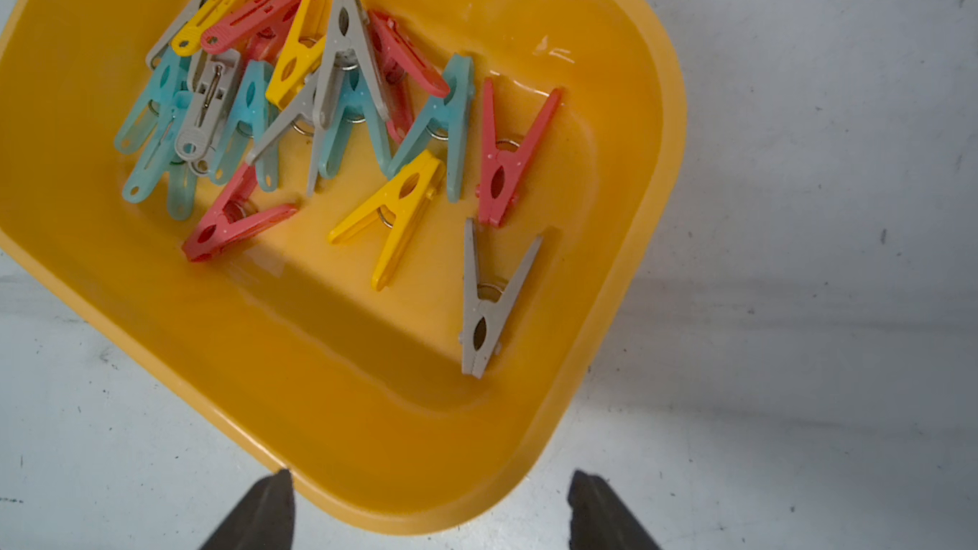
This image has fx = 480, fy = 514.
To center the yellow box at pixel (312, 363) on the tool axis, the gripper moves 0.052 meters left and 0.049 meters down.
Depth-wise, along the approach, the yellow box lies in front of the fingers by 0.094 meters.
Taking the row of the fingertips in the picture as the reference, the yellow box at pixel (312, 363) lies above it.
